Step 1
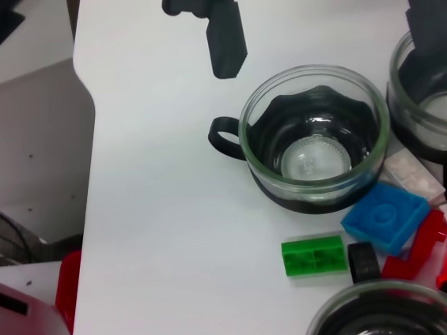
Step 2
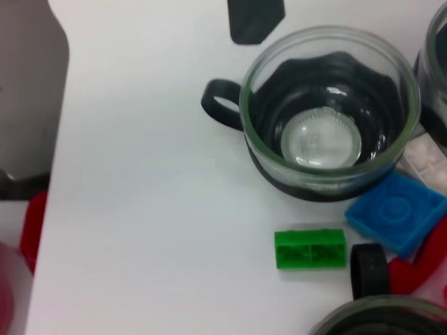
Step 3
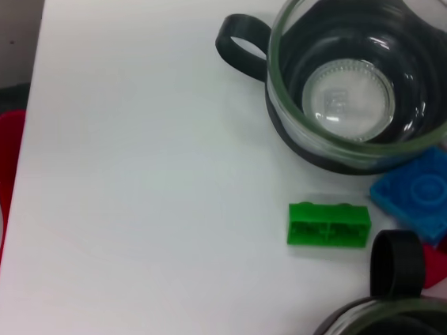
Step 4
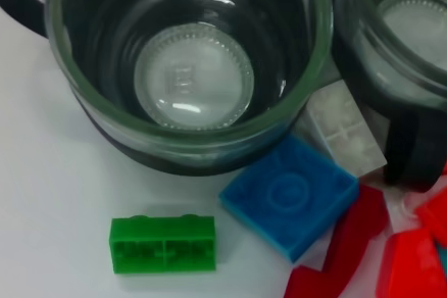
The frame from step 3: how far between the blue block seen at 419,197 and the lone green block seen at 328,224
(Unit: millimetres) 38 mm
